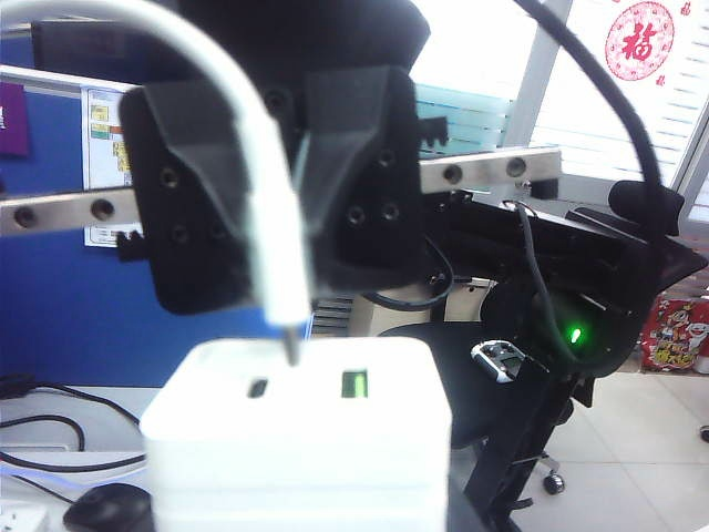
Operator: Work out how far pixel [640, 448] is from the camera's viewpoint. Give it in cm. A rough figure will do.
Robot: approx. 194 cm
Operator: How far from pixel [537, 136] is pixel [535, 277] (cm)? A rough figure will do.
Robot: approx. 175 cm
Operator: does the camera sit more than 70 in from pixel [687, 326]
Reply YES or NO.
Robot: YES
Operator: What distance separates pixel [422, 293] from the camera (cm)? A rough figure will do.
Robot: approx. 27 cm
